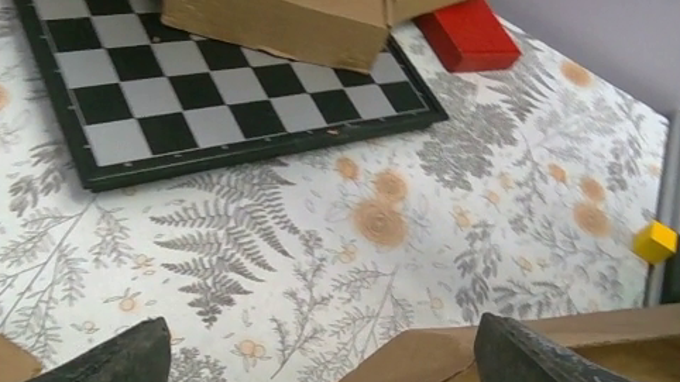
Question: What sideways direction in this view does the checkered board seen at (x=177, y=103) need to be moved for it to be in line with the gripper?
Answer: right

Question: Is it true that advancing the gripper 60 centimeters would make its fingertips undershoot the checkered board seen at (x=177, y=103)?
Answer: no

